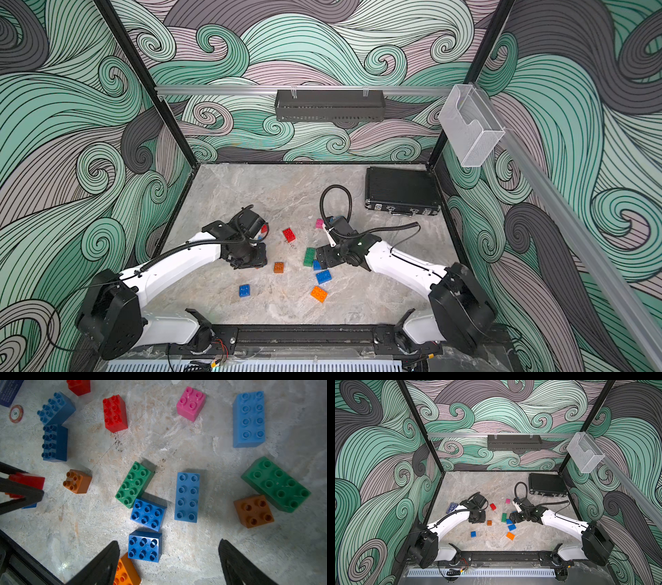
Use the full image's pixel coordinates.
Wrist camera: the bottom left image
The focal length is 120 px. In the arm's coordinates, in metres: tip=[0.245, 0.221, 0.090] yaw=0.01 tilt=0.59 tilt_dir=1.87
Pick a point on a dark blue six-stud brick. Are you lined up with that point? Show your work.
Dark blue six-stud brick: at (145, 545)
Where the gripper would land: (176, 521)
Gap right in the picture ≈ -0.045 m
Gap up in the picture ≈ -0.031 m
Picture right, in the arm's axes = (cos(yaw), sin(yaw)) = (cos(0.01), sin(0.01)) = (1.000, 0.010)
Picture up, in the arm's axes = (-sin(yaw), cos(yaw)) = (-0.010, 1.000)
Move = gap right × picture right + gap up × picture up = -0.045 × (1.000, 0.010) + (-0.031) × (-0.010, 1.000) = (-0.045, -0.031) m
Target = tip + move = (0.245, 0.221) + (-0.045, -0.031) = (0.200, 0.190) m
Length of the move = √((-0.045)² + (-0.031)²) = 0.055 m
Lined up (within 0.02 m)? 0.055 ≥ 0.02, so no
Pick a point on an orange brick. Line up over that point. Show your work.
Orange brick: at (126, 573)
Where the gripper would land: (176, 521)
Gap right in the picture ≈ -0.075 m
Gap up in the picture ≈ -0.070 m
Picture right, in the arm's axes = (cos(yaw), sin(yaw)) = (cos(0.01), sin(0.01)) = (1.000, 0.010)
Picture up, in the arm's axes = (-sin(yaw), cos(yaw)) = (-0.010, 1.000)
Move = gap right × picture right + gap up × picture up = -0.075 × (1.000, 0.010) + (-0.070) × (-0.010, 1.000) = (-0.074, -0.071) m
Target = tip + move = (0.245, 0.221) + (-0.074, -0.071) = (0.171, 0.150) m
Length of the move = √((-0.074)² + (-0.071)²) = 0.103 m
Already lined up (within 0.02 m)? 0.103 ≥ 0.02, so no
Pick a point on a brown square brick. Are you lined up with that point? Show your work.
Brown square brick: at (254, 510)
Where the gripper would land: (176, 521)
Gap right in the picture ≈ 0.100 m
Gap up in the picture ≈ 0.021 m
Picture right, in the arm's axes = (cos(yaw), sin(yaw)) = (cos(0.01), sin(0.01)) = (1.000, 0.010)
Picture up, in the arm's axes = (-sin(yaw), cos(yaw)) = (-0.010, 1.000)
Move = gap right × picture right + gap up × picture up = 0.100 × (1.000, 0.010) + 0.021 × (-0.010, 1.000) = (0.100, 0.022) m
Target = tip + move = (0.245, 0.221) + (0.100, 0.022) = (0.345, 0.243) m
Length of the move = √(0.100² + 0.022²) = 0.102 m
Lined up (within 0.02 m)? 0.102 ≥ 0.02, so no
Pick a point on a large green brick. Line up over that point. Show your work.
Large green brick: at (276, 484)
Where the gripper would land: (176, 521)
Gap right in the picture ≈ 0.126 m
Gap up in the picture ≈ 0.052 m
Picture right, in the arm's axes = (cos(yaw), sin(yaw)) = (cos(0.01), sin(0.01)) = (1.000, 0.010)
Picture up, in the arm's axes = (-sin(yaw), cos(yaw)) = (-0.010, 1.000)
Move = gap right × picture right + gap up × picture up = 0.126 × (1.000, 0.010) + 0.052 × (-0.010, 1.000) = (0.125, 0.053) m
Target = tip + move = (0.245, 0.221) + (0.125, 0.053) = (0.370, 0.274) m
Length of the move = √(0.125² + 0.053²) = 0.136 m
Already lined up (within 0.02 m)? 0.136 ≥ 0.02, so no
